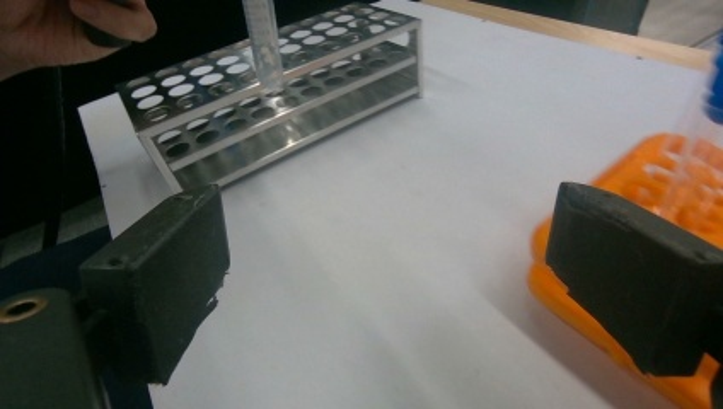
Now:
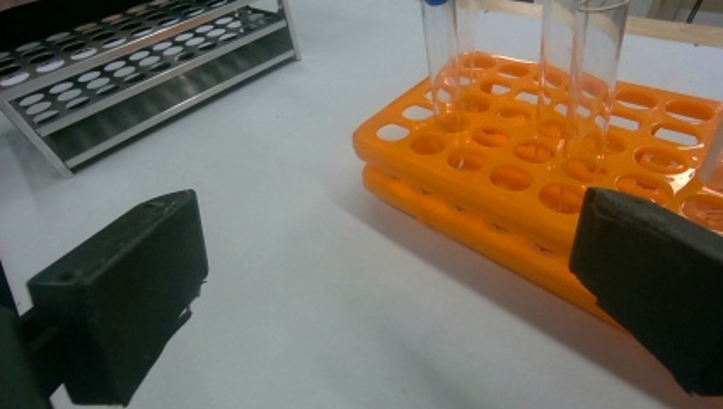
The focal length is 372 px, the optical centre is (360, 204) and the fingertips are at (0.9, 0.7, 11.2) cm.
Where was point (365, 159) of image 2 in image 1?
[536, 258]
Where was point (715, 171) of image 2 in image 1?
out of view
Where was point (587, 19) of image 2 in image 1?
out of view
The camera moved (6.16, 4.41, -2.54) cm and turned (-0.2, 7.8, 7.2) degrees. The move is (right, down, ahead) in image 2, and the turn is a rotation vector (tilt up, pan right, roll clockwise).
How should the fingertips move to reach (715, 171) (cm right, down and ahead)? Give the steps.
In image 1: out of view, so can't triangulate
Depth by eye ≈ 14.2 cm
Right of the camera ≈ 13.7 cm
Down from the camera ≈ -1.3 cm
Offset = (right, down, depth) − fingertips = (13.7, -1.3, 14.2) − (0.9, 0.7, 11.2) = (12.8, -2.0, 3.0) cm
Between the fingers? no
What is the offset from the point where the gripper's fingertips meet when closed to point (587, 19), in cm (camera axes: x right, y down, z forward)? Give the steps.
In image 1: out of view, so can't triangulate
Depth by eye ≈ 12.2 cm
Right of the camera = (x − centre x) × depth / focal length = (587 − 360) × 12.2 / 372 = 7.4 cm
Down from the camera = (y − centre y) × depth / focal length = (19 − 204) × 12.2 / 372 = -6.1 cm
Offset = (right, down, depth) − fingertips = (7.4, -6.1, 12.2) − (0.9, 0.7, 11.2) = (6.5, -6.8, 1.0) cm
Between the fingers? no
